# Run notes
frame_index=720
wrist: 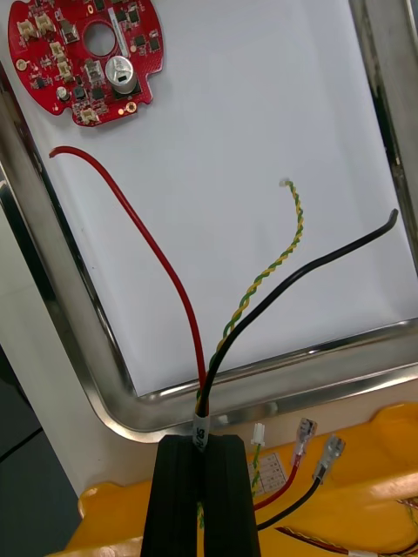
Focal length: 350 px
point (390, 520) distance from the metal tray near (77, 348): 0.275 m
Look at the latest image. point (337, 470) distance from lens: 0.215 m
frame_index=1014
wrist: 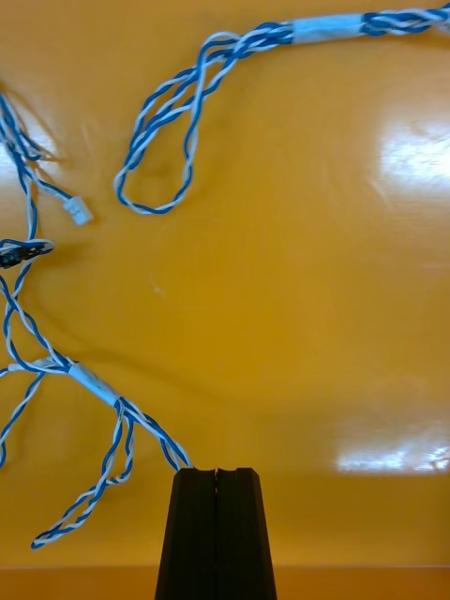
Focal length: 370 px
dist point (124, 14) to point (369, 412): 0.157 m
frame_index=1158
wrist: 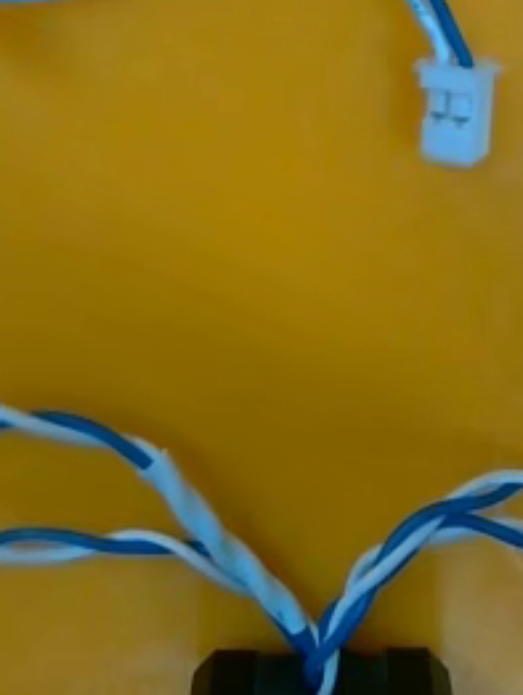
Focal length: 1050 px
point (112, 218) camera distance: 0.090 m
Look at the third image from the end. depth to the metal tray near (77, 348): 0.226 m
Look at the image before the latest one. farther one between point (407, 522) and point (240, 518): point (407, 522)
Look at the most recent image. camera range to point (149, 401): 0.096 m
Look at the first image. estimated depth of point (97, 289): 0.246 m
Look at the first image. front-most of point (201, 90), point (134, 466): point (201, 90)
